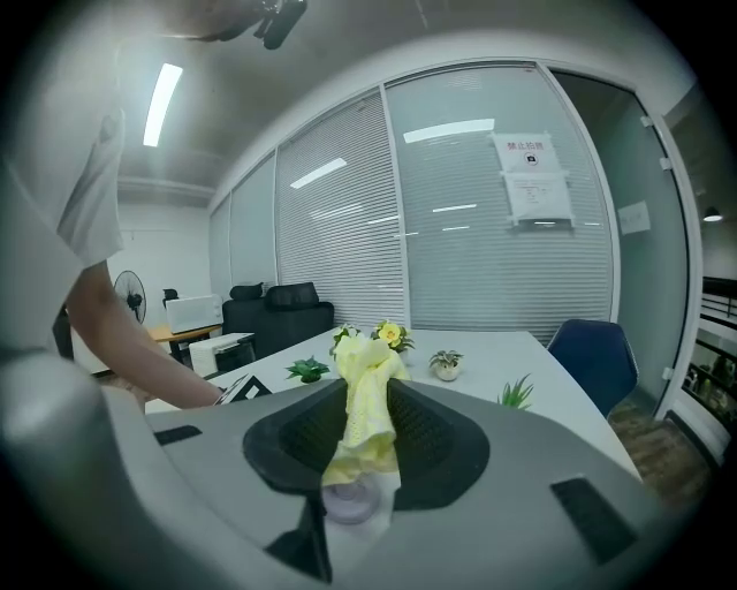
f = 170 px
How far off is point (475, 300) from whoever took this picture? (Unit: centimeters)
74.8 cm
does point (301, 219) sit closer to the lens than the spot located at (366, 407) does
nope
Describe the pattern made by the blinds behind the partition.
thin horizontal stripes
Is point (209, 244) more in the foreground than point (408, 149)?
nope
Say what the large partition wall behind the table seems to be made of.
glass panels in frames
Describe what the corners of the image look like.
dark, with black vignetting
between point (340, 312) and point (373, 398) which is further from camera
point (340, 312)
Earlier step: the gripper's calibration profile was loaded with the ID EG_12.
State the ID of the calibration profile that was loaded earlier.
EG_12
